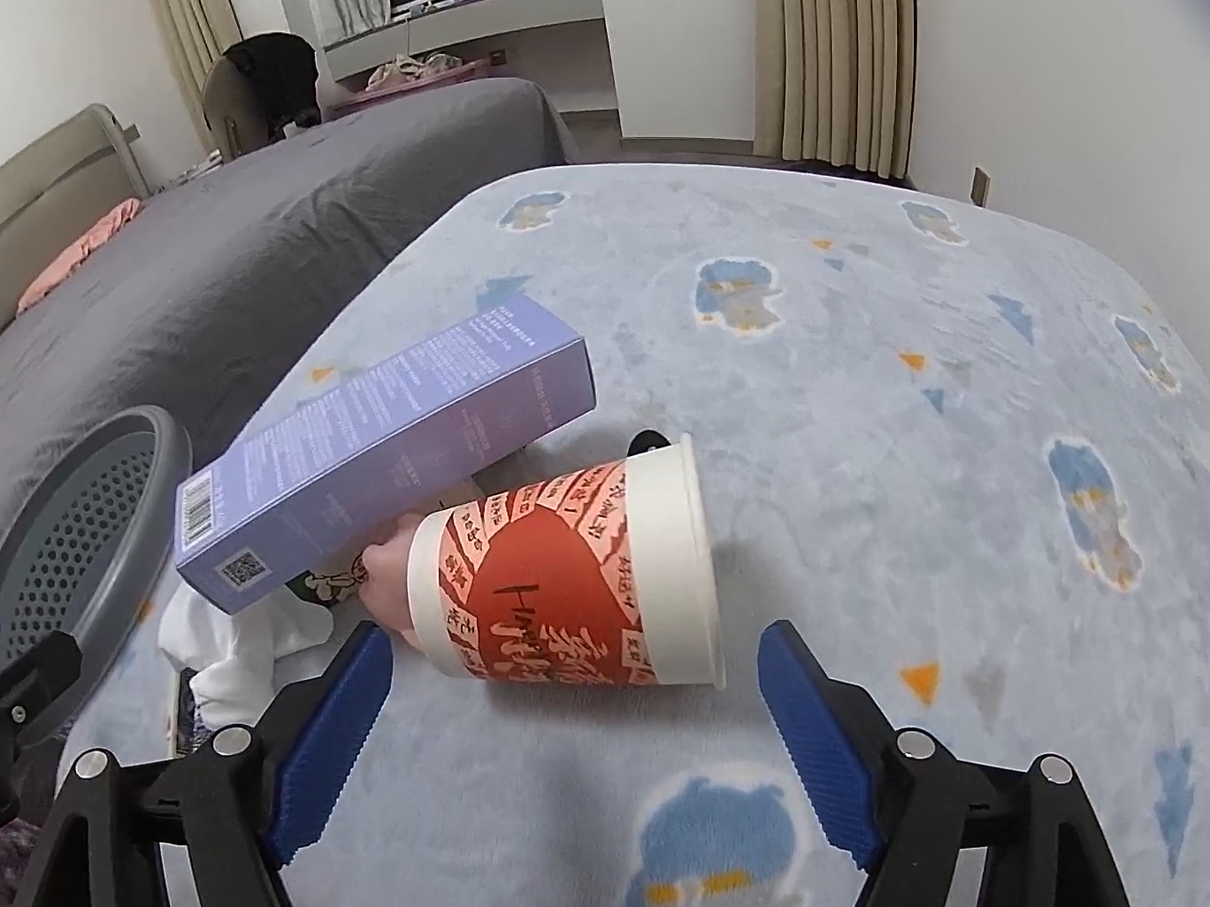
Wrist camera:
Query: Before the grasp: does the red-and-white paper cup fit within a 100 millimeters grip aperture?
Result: Yes.
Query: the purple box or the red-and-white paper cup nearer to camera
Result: The red-and-white paper cup.
